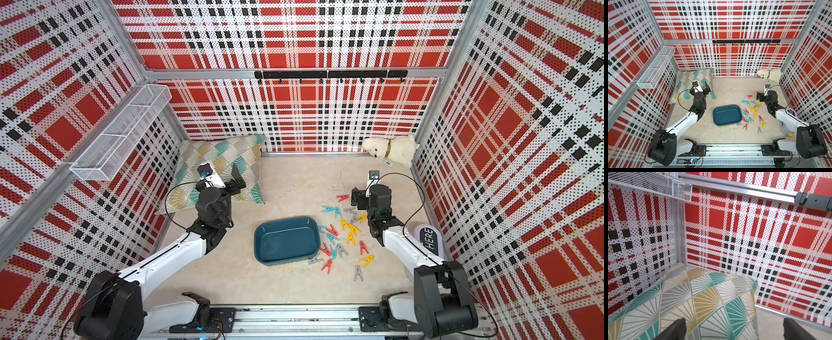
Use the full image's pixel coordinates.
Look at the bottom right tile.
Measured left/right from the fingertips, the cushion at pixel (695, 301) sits 9 centimeters left.
